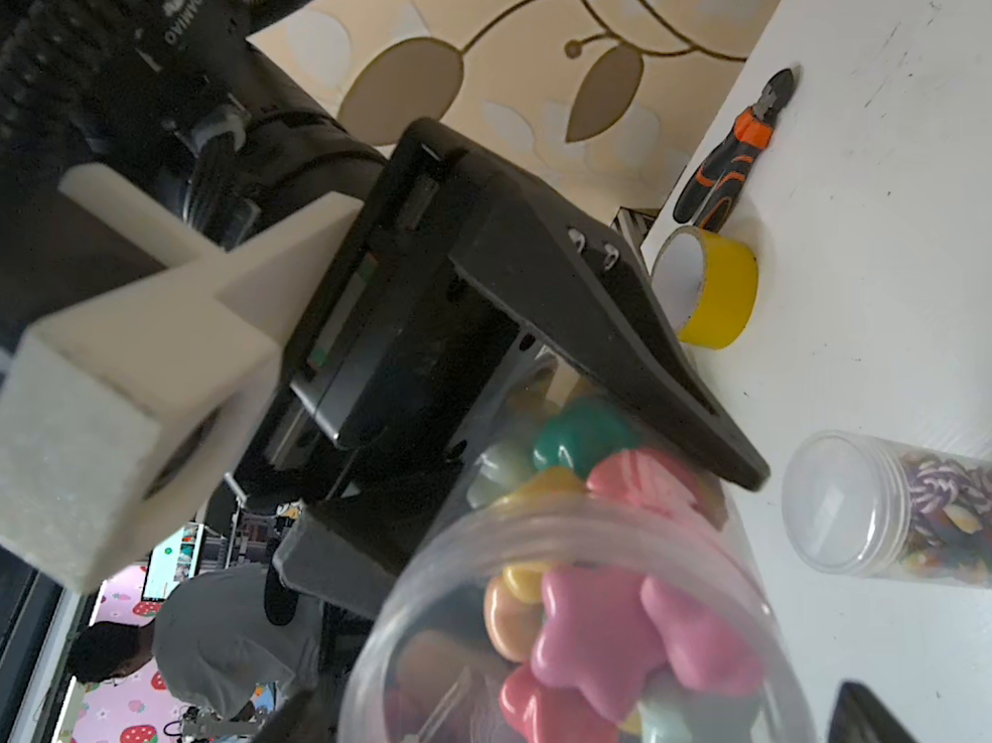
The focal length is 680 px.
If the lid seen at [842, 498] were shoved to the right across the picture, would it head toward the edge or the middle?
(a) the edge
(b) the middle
a

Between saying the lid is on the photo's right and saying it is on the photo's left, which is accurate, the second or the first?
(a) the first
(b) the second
a

